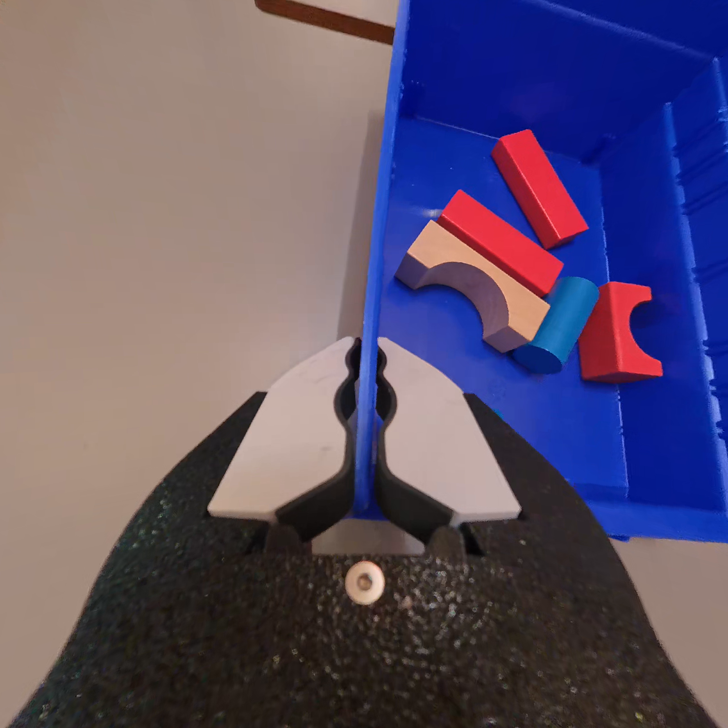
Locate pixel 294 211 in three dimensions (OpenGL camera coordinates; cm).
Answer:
(-4.7, 10.3, -21.3)

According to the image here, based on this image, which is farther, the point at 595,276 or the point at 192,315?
the point at 595,276

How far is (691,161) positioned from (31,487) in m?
0.42

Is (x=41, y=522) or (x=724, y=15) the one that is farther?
(x=724, y=15)

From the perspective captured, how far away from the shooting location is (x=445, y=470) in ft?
0.23

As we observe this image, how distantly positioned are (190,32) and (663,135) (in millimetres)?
341

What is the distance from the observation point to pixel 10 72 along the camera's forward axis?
7.90 inches

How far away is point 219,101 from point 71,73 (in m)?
0.09

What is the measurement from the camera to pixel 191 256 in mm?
195

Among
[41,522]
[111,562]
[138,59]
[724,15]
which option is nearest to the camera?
[111,562]

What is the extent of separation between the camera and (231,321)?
190 millimetres

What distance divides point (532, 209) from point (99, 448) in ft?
1.03

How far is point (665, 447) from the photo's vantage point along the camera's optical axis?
18.8 cm

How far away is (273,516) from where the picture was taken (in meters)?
0.06

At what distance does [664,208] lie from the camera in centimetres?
20.8

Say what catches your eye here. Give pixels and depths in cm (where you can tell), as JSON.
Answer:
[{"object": "red arch block", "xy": [614, 338], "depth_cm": 19.5}, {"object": "pale grey table", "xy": [175, 216], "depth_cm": 19.9}, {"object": "blue plastic bin", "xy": [387, 204]}, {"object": "dark brown strip", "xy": [326, 18], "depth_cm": 25.5}, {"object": "blue cylinder", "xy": [560, 323], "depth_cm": 19.0}, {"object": "plain wooden arch block", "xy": [471, 283], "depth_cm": 20.2}]

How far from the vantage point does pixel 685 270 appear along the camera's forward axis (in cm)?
19.1

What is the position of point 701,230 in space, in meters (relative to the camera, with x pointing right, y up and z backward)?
(0.203, 0.080, -0.188)
